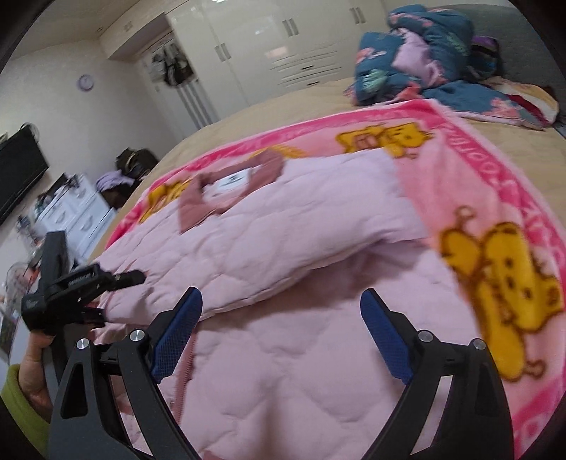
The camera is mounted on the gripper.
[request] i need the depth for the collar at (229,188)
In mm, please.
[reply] 430 mm.
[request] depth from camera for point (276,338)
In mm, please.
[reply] 175 mm.
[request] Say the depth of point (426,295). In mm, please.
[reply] 145 mm.
